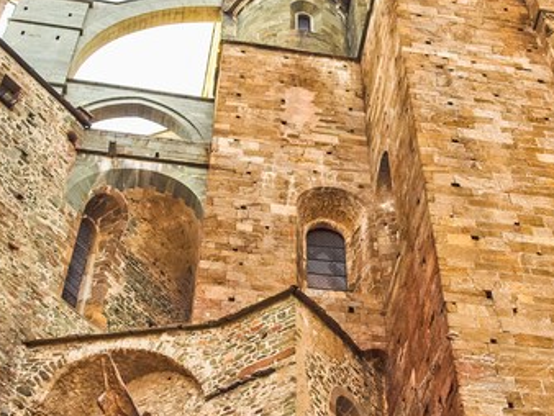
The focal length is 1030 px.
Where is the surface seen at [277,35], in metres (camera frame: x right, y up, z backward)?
(0.03, 3.85, -23.00)

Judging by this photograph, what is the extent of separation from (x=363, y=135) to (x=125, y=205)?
176 inches

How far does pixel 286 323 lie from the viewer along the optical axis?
12438 millimetres

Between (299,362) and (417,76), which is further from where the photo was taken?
(417,76)

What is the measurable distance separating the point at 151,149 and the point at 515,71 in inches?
267

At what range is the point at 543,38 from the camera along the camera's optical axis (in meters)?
16.3

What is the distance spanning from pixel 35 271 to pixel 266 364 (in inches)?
182

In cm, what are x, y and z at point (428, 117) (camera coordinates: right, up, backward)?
(209, 125, -1416)

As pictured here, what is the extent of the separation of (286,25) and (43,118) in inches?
295

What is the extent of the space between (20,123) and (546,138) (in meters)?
8.40

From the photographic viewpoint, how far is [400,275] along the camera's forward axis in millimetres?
14418

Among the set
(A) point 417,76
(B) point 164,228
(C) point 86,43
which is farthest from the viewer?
(C) point 86,43

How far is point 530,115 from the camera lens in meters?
14.5

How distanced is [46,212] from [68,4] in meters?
10.2

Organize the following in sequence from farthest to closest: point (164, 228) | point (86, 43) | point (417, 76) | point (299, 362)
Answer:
point (86, 43) → point (164, 228) → point (417, 76) → point (299, 362)

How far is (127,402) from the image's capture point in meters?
9.09

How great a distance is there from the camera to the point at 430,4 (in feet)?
56.1

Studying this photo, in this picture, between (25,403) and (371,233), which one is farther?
(371,233)

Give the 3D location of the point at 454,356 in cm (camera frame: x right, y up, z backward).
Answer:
(183, -152, -1053)

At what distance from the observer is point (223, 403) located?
39.5ft

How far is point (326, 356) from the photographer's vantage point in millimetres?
12766

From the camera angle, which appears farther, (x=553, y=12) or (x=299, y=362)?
(x=553, y=12)

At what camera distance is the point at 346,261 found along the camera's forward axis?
1700 cm
